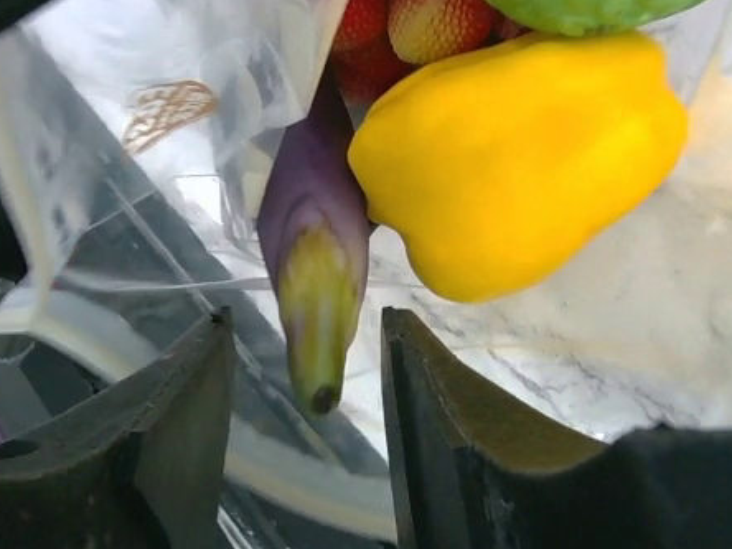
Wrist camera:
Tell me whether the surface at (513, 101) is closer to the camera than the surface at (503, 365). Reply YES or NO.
YES.
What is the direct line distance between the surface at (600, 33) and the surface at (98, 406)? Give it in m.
0.149 m.
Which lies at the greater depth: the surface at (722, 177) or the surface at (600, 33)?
The surface at (722, 177).
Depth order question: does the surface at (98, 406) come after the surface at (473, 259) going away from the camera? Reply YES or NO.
NO.
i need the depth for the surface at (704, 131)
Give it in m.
0.245 m.
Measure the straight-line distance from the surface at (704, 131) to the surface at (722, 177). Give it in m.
0.019 m.
